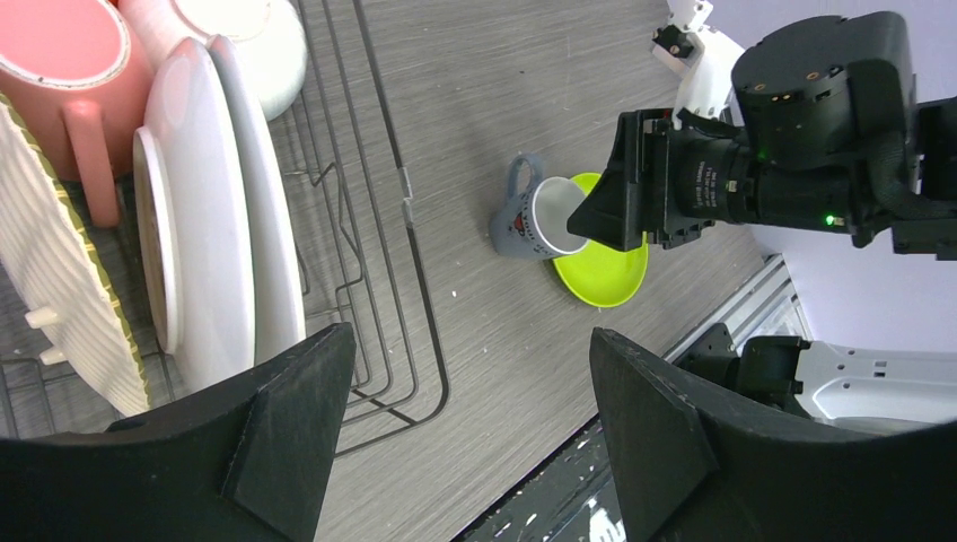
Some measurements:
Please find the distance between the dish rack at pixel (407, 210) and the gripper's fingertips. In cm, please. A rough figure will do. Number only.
30
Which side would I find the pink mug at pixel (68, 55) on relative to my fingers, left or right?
left
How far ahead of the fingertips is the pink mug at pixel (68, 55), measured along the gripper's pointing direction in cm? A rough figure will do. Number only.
14
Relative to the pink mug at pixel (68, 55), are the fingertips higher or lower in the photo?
lower
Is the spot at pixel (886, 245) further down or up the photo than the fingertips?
up
